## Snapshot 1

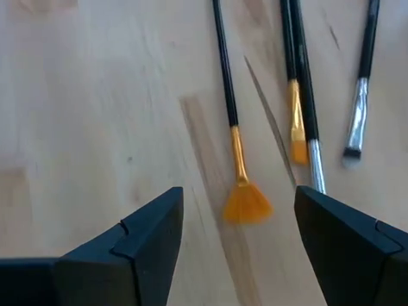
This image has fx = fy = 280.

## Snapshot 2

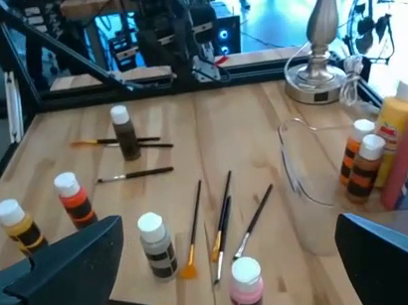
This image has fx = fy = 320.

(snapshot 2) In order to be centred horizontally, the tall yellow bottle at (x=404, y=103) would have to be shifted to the left.
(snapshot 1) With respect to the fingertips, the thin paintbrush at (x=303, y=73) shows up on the right side of the frame.
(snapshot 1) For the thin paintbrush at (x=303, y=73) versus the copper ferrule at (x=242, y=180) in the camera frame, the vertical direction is up.
